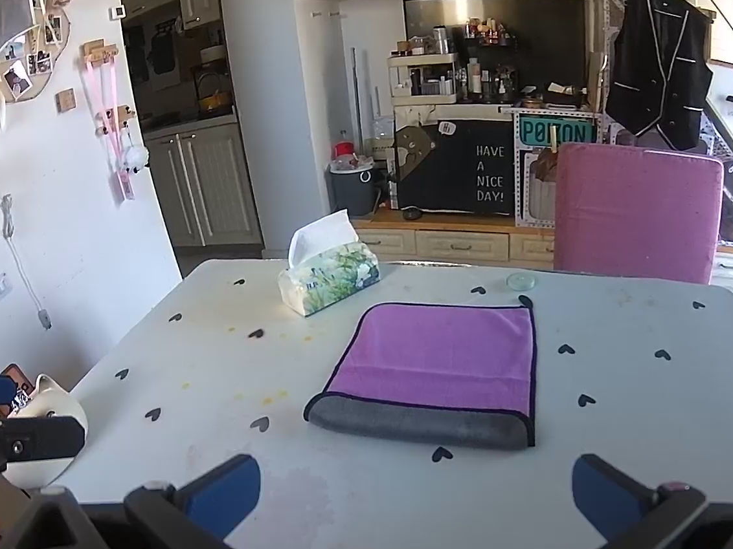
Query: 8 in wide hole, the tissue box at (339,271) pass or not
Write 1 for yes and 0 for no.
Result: 1
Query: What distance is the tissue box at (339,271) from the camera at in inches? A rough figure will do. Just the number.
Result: 33
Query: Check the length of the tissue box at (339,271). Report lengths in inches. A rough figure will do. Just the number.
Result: 7
